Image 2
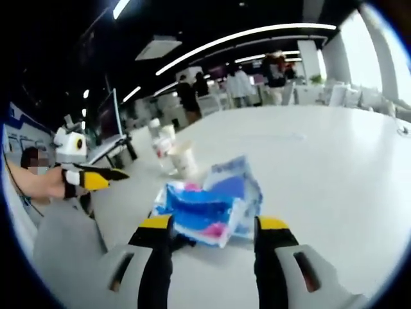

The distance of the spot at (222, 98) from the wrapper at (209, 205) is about 11.9 feet.
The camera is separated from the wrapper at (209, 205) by 0.6 feet.
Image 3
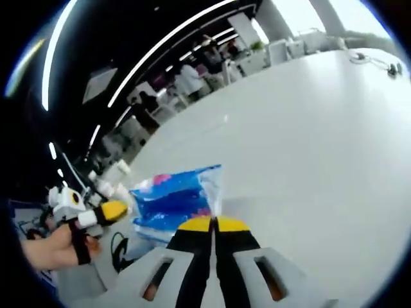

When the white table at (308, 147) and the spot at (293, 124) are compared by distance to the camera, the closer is the white table at (308, 147).
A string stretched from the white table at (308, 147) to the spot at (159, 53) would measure 16.1 feet.
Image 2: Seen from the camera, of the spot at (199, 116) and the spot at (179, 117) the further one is the spot at (179, 117).
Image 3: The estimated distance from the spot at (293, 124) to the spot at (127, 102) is 16.8 feet.
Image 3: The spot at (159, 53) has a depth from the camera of 10.6 feet.
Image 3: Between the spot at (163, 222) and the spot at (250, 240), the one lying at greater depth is the spot at (163, 222).
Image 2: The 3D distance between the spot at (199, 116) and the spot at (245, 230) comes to 11.2 feet.
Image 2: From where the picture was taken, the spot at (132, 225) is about 0.8 feet away.
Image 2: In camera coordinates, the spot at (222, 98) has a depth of 11.2 feet.
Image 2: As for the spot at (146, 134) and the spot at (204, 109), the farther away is the spot at (204, 109).
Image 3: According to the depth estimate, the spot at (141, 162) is 2.2 feet from the camera.
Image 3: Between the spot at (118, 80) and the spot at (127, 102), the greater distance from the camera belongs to the spot at (127, 102).
